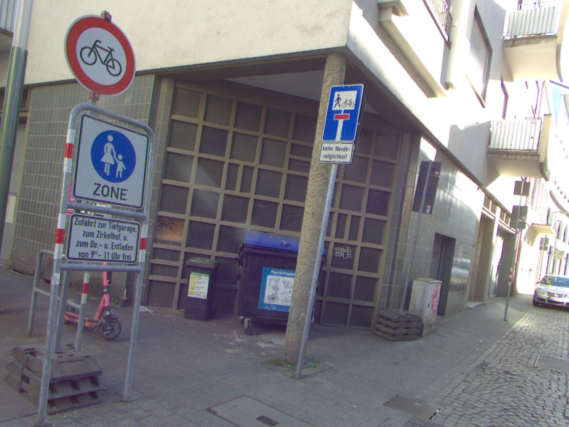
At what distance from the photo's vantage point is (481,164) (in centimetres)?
1165

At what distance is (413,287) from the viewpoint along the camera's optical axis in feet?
27.4

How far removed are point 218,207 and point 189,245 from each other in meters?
0.78

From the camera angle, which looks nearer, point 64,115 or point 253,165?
point 253,165

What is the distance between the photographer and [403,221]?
7.88 metres

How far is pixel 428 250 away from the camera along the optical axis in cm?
890

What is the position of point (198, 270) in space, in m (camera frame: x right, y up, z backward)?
(-1.32, -0.85, -6.75)

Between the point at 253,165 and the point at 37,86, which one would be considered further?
the point at 37,86

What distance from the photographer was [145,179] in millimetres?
3516

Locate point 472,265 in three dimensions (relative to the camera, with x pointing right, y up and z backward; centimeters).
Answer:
(564, -149, -1287)

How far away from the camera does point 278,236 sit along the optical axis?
6679mm

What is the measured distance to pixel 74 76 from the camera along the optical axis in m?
3.43

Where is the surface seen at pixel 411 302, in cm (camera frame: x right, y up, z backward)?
(238, -160, -803)

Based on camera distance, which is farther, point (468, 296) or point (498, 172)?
point (498, 172)

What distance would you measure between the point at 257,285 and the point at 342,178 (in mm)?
2514

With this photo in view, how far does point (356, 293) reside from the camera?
775cm

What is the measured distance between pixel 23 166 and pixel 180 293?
4556 mm

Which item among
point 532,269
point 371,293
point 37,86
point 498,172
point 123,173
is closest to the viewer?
point 123,173

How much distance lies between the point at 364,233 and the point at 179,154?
340 centimetres

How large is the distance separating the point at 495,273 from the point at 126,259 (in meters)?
19.3

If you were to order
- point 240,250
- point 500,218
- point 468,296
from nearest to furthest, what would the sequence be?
point 240,250 < point 468,296 < point 500,218

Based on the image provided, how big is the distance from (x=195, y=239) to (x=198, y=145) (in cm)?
147

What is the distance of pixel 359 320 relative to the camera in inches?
304
